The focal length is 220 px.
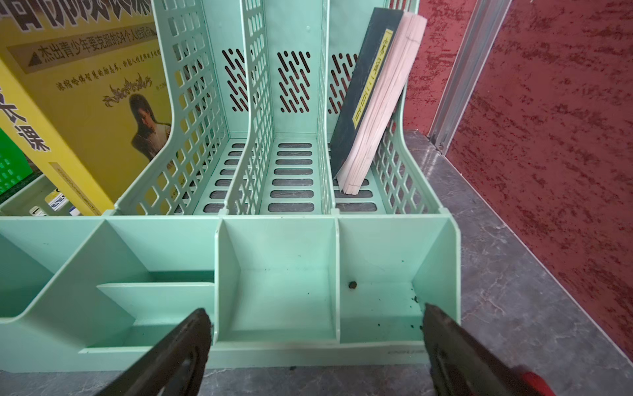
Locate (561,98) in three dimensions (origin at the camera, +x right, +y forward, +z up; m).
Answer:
(0.286, 0.254, 0.102)

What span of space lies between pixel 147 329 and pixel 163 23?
25.9 cm

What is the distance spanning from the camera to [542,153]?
279 millimetres

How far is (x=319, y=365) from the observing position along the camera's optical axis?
0.167 metres

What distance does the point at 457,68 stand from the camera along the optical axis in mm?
388

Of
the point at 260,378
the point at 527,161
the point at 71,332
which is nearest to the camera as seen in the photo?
the point at 71,332

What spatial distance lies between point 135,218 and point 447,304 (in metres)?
0.223

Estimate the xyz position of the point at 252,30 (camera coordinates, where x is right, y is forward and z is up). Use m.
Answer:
(-0.066, 0.244, 0.168)

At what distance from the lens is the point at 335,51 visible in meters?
0.320

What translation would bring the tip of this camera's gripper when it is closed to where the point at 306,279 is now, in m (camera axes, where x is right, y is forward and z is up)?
(-0.006, 0.096, -0.018)

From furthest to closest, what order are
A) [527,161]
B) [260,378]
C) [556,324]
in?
[527,161] > [556,324] > [260,378]

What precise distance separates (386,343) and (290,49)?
347 millimetres

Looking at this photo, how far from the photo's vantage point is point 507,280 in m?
0.221

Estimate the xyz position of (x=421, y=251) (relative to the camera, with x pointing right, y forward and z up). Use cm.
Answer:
(9.0, 18.2, -4.4)

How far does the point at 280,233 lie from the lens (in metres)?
0.164

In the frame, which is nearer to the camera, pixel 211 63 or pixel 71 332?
pixel 71 332

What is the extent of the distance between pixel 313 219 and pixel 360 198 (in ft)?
0.510

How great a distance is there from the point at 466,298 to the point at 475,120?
12.08 inches

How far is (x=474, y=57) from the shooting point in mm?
364

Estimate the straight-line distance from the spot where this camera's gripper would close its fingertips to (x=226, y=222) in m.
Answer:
0.091

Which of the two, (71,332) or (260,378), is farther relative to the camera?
(260,378)

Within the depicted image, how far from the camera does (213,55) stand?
0.319 metres

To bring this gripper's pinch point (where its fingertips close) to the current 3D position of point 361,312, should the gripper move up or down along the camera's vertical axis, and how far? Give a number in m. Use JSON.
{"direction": "down", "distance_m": 0.044}

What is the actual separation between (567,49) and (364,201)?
270 mm

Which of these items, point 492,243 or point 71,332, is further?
point 492,243

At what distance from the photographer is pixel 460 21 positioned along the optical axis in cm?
35.6

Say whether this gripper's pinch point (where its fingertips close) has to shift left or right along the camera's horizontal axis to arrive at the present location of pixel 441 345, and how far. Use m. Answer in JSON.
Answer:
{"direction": "right", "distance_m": 0.047}
